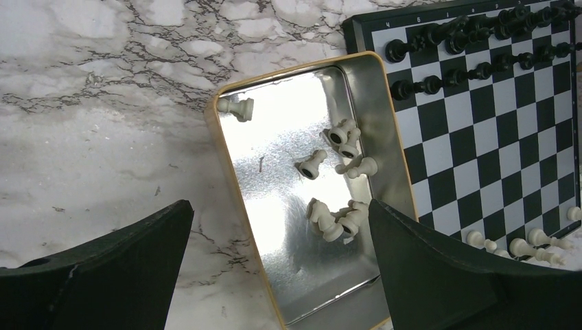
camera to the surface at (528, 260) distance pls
310 mm.
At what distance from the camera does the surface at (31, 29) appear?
163 mm.
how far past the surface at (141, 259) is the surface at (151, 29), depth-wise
86 mm.
